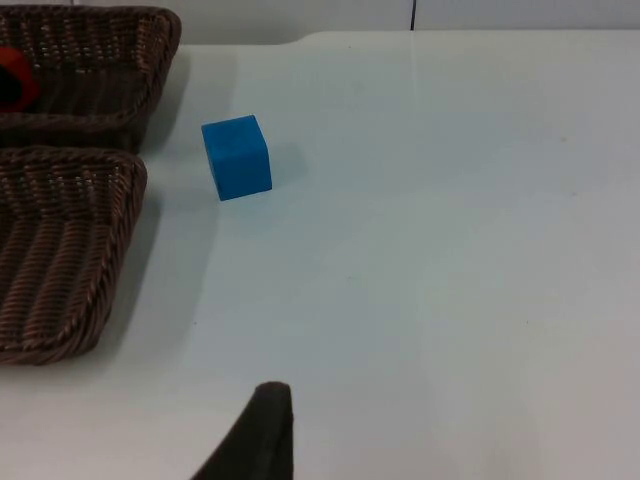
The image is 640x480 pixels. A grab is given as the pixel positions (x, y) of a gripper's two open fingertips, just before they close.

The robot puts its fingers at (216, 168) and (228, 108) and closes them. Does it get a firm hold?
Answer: No

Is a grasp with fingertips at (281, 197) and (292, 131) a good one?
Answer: No

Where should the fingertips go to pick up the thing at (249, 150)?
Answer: [[198, 172], [276, 155]]

